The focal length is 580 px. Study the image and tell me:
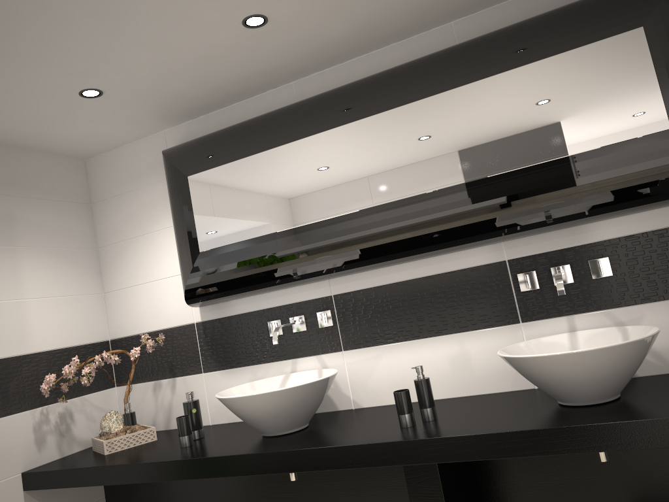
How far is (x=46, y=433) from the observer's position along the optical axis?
2960 mm

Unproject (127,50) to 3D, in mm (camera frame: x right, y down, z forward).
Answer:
(-852, -745, 2380)

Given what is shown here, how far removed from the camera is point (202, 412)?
10.4ft

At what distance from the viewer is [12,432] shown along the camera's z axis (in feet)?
9.19

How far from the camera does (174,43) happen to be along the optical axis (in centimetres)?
239

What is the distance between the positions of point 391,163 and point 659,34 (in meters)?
1.10

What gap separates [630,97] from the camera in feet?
6.96

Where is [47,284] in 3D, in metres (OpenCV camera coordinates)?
(-1.57, 0.28, 3.16)

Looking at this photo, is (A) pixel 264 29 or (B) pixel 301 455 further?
(A) pixel 264 29

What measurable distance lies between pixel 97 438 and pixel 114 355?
44 cm

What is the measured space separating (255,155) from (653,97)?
5.54 feet

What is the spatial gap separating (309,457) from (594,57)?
184 centimetres

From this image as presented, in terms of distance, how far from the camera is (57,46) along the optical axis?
7.36 ft

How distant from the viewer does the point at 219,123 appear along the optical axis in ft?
10.5

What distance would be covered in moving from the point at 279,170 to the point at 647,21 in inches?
63.0

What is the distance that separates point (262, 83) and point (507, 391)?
1887 millimetres

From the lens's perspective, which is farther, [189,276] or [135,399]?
[135,399]

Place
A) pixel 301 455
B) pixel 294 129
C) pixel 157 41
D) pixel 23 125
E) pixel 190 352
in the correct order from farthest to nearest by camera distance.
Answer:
pixel 190 352 → pixel 23 125 → pixel 294 129 → pixel 157 41 → pixel 301 455

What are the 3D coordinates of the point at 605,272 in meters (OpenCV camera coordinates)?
(1.10, 0.17, 2.36)

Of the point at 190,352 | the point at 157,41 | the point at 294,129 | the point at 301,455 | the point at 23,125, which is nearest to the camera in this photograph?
the point at 301,455

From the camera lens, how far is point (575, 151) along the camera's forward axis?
2.19m

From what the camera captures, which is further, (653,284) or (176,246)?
(176,246)

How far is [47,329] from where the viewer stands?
3103 mm
